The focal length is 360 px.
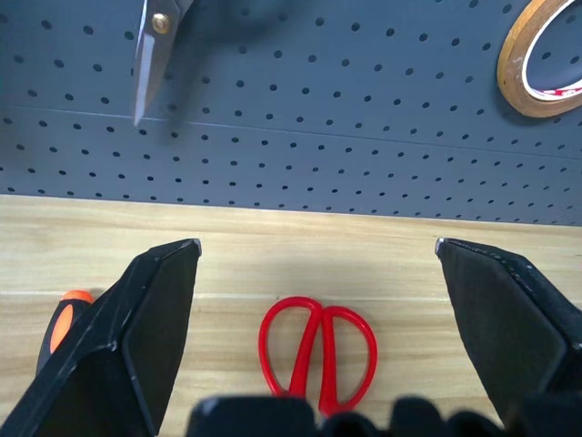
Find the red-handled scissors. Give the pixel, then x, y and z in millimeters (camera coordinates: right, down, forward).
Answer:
(329, 359), at (28, 98, 253)

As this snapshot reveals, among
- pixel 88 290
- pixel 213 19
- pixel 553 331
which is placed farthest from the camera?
pixel 88 290

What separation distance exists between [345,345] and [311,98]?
0.608ft

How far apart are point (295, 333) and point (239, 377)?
51mm

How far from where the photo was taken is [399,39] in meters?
0.24

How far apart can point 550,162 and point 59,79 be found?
0.41 meters

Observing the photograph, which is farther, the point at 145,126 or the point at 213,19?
the point at 145,126

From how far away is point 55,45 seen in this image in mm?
229

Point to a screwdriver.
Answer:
[65,325]

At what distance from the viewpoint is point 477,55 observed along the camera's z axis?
0.25 m

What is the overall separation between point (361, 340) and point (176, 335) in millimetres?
212

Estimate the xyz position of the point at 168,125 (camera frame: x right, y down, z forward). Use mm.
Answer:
(-94, -74, 279)

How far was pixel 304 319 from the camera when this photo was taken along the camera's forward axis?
27.6 centimetres

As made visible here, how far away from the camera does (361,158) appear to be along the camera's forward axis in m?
0.32

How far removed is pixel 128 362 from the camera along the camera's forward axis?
0.06 meters

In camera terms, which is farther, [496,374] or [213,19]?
[213,19]

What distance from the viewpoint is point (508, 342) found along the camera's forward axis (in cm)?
7.3

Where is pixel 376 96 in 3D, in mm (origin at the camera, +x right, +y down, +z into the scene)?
(65, -93, 270)

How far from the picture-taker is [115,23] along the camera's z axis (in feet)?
0.72
